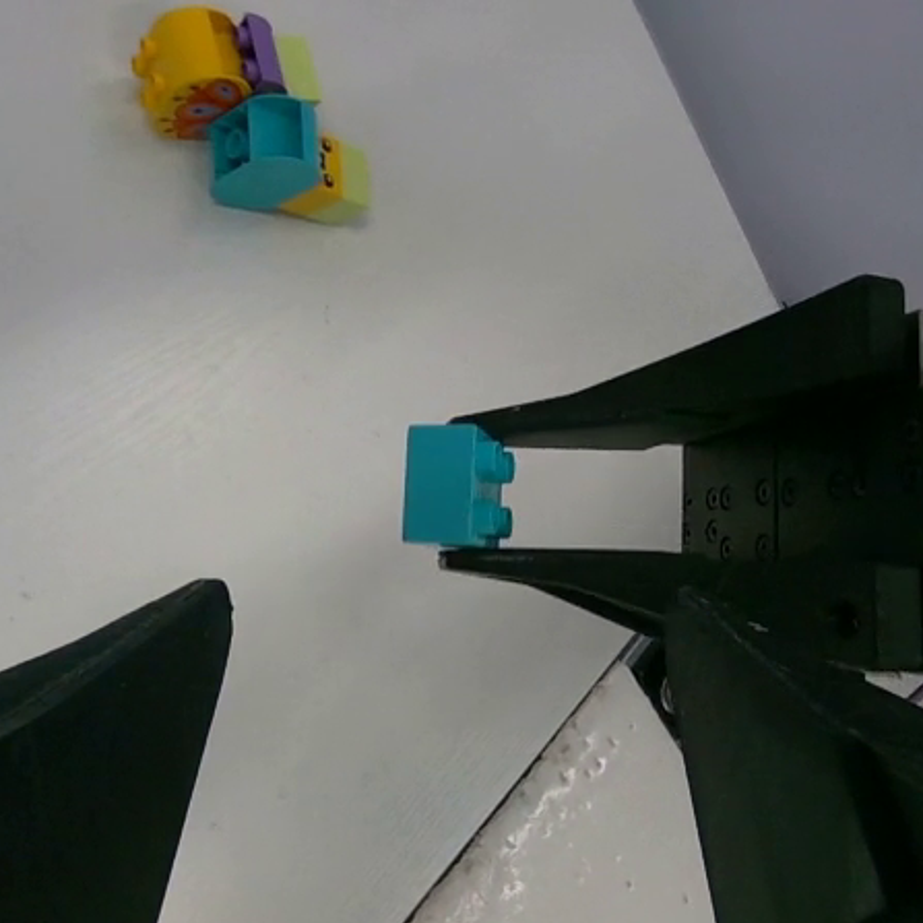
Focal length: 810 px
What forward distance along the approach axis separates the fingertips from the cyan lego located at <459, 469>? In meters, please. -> approximately 0.059 m
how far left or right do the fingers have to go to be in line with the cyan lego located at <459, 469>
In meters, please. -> 0.002 m right
